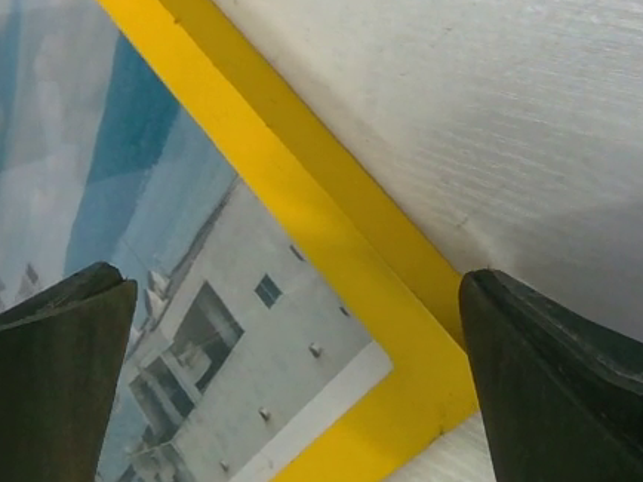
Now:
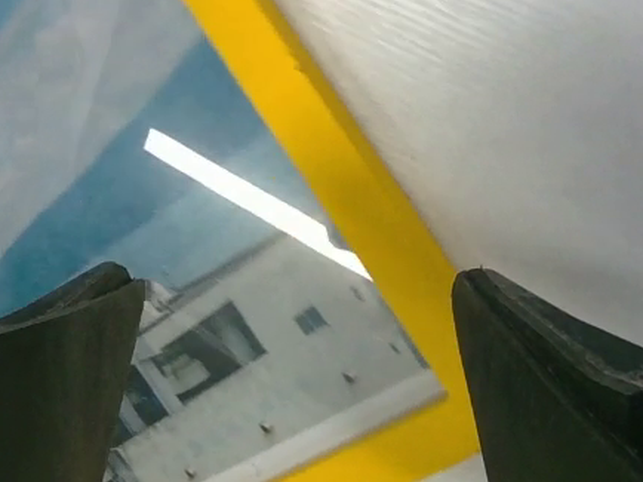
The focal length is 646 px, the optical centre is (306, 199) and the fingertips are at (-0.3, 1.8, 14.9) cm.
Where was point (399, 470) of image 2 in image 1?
[376, 456]
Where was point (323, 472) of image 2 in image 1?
[319, 459]
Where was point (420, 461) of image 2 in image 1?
[395, 441]
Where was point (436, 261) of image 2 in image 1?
[376, 215]
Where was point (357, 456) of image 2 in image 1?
[337, 440]
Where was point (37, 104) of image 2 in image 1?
[48, 126]
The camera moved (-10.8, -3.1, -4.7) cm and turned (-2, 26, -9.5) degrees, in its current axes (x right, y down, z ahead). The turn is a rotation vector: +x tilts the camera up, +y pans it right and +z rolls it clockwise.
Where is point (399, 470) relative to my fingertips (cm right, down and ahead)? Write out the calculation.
In image 1: (376, 456)
Lens distortion: small
With the camera's turn undone = (376, 456) rotated by (2, -26, 9.5) degrees = (30, 430)
Disparity in x = 30 − 399 = -369 px
Pixels from centre = 30 − 306 = -276 px
Depth = (focal length × move right − pixels from centre × move ahead) / disparity = (646 × (-10.8) − (-276) × (-4.7)) / (-369) = (-6976.8 − 1297.2) / (-369) = -8274 / (-369) = 22.4 cm
Right of the camera = (x − centre x) × depth / focal length = (399 − 306) × 22.4 / 646 = 3.2 cm
Down from the camera = (y − centre y) × depth / focal length = (470 − 199) × 22.4 / 646 = 9.4 cm
From the fingertips = (right, down, depth) − fingertips = (3.2, 9.4, 22.4) − (-0.3, 1.8, 14.9) = (3.5, 7.6, 7.5) cm
Is that point where the fingertips would close? no
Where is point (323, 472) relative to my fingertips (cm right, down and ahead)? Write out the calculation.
In image 1: (319, 459)
Lens distortion: small
With the camera's turn undone = (319, 459) rotated by (2, -26, 9.5) degrees = (-38, 434)
Disparity in x = -38 − 323 = -361 px
Pixels from centre = -38 − 306 = -344 px
Depth = (focal length × move right − pixels from centre × move ahead) / disparity = (646 × (-10.8) − (-344) × (-4.7)) / (-361) = (-6976.8 − 1616.8) / (-361) = -8593.6 / (-361) = 23.8 cm
Right of the camera = (x − centre x) × depth / focal length = (323 − 306) × 23.8 / 646 = 0.6 cm
Down from the camera = (y − centre y) × depth / focal length = (472 − 199) × 23.8 / 646 = 10.1 cm
From the fingertips = (right, down, depth) − fingertips = (0.6, 10.1, 23.8) − (-0.3, 1.8, 14.9) = (0.9, 8.3, 8.9) cm
Is that point where the fingertips would close? no
